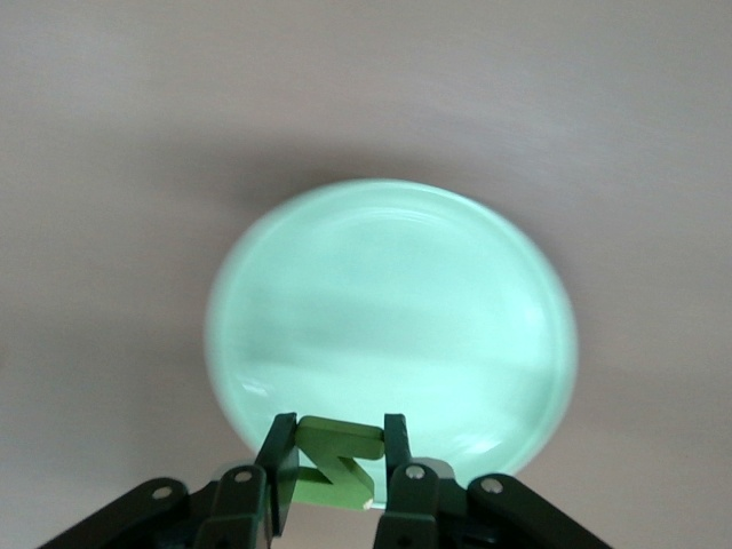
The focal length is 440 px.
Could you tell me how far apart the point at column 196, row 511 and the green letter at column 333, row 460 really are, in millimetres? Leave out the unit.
50
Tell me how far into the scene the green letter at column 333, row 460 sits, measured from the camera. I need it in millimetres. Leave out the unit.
148
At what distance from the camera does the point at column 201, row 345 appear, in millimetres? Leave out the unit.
283
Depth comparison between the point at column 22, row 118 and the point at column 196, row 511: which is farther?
point at column 22, row 118
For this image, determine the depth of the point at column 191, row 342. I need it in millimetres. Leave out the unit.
283
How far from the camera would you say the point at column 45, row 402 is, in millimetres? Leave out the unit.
308
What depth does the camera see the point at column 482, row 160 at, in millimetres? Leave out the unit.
235
